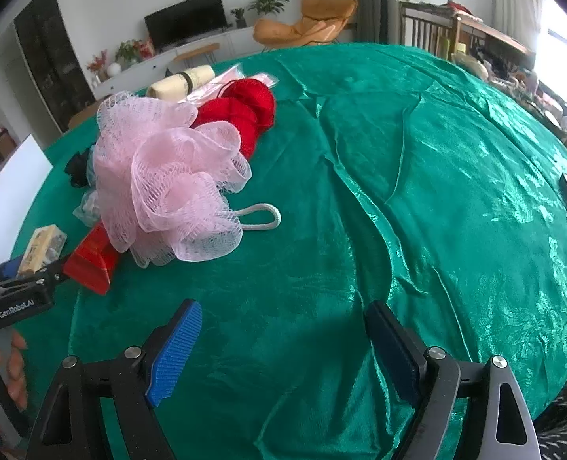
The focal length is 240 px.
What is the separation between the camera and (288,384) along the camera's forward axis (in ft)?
0.33

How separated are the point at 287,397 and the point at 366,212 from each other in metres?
0.12

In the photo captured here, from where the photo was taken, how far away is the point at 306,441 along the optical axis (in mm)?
81

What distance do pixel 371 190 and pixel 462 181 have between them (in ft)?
0.29

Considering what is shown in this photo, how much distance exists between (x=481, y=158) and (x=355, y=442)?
25.8 centimetres

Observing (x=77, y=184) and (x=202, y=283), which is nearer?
(x=202, y=283)

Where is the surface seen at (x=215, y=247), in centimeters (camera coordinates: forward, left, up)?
(13.5, 3.8, -1.0)

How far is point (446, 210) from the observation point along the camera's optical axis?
14.8 centimetres

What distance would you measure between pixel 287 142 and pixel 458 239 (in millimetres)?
163

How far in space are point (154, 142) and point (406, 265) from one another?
5.86 inches

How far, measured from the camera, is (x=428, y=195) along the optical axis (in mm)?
158

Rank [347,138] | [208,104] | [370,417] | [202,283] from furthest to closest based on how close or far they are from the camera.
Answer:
[347,138]
[208,104]
[202,283]
[370,417]

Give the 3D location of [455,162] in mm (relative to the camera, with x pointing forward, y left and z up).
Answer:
(177, -157, 63)

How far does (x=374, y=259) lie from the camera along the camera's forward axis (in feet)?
0.44

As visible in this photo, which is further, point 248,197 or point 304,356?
point 248,197

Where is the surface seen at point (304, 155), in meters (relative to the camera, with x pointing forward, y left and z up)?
(0.199, -0.018, 0.062)

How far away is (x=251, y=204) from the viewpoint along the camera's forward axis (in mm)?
173

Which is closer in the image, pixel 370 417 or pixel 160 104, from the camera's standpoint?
pixel 370 417

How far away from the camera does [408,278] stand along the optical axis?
0.407 ft

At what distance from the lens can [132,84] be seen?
6.856ft

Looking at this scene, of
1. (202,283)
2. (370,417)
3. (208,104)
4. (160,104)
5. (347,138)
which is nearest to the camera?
(370,417)

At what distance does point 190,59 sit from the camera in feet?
6.77

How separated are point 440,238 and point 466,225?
28 mm
